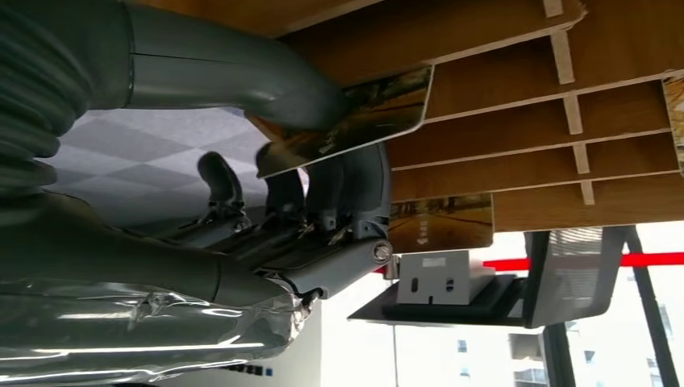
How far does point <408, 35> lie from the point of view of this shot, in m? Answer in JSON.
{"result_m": 0.116}
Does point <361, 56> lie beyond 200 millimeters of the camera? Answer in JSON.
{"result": false}
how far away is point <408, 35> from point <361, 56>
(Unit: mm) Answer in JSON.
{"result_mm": 17}
